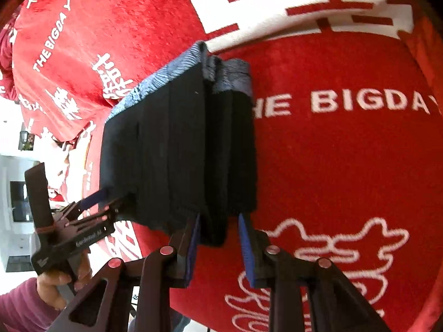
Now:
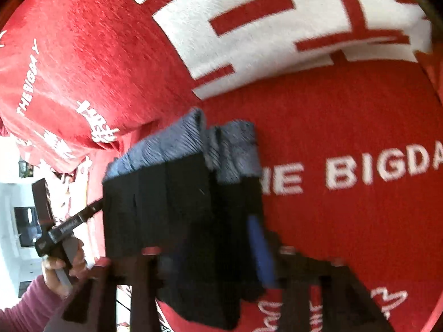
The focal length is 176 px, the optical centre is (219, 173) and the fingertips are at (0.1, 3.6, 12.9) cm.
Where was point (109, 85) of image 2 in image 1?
[134, 37]
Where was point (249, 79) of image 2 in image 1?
[250, 36]
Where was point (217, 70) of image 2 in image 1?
[226, 27]
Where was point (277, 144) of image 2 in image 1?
[270, 82]
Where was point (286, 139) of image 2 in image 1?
[277, 78]
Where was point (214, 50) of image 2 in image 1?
[225, 11]
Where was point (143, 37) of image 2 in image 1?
out of view
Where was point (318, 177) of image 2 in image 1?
[304, 103]
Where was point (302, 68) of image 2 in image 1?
[293, 34]
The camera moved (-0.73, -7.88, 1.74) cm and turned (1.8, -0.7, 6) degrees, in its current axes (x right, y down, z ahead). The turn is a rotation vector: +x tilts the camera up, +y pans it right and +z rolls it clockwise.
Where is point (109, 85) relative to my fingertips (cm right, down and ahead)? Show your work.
Same point in image 1: (134, 37)
Lens distortion: too large to triangulate
Estimated depth ≈ 18.7 cm
Right of the camera ≈ -15.4 cm
Down from the camera ≈ -12.3 cm
Offset = (right, down, depth) - fingertips = (-15.4, -12.3, 18.7) - (0.1, 3.6, 12.9) = (-15.5, -15.9, 5.8) cm
Is that point where the fingertips would close? no
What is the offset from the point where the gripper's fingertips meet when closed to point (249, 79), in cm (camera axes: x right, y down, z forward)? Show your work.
Same point in image 1: (250, 36)
Lens distortion: too large to triangulate
Estimated depth ≈ 16.7 cm
Right of the camera ≈ 3.2 cm
Down from the camera ≈ -10.1 cm
Offset = (right, down, depth) - fingertips = (3.2, -10.1, 16.7) - (0.1, 3.6, 12.9) = (3.1, -13.7, 3.8) cm
Is that point where the fingertips would close? no
